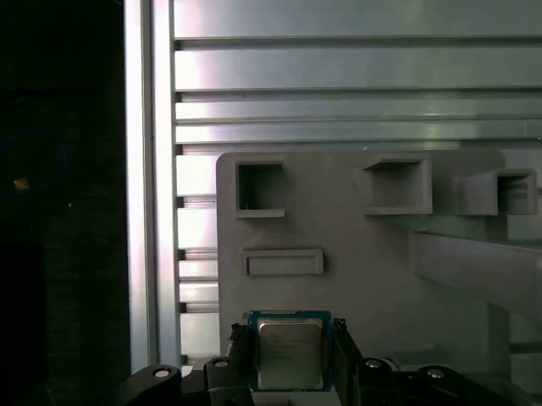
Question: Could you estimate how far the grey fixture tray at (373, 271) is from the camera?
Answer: Roughly 24.7 cm

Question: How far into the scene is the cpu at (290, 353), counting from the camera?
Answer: Roughly 15.2 cm

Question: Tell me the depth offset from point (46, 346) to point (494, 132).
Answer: Roughly -80.9 cm

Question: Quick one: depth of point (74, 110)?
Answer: Roughly 108.1 cm

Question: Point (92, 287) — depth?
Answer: Roughly 107.4 cm

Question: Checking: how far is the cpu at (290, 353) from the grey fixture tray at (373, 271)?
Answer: Roughly 11.8 cm

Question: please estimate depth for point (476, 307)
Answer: Roughly 24.9 cm

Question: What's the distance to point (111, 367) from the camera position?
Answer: Roughly 107.3 cm

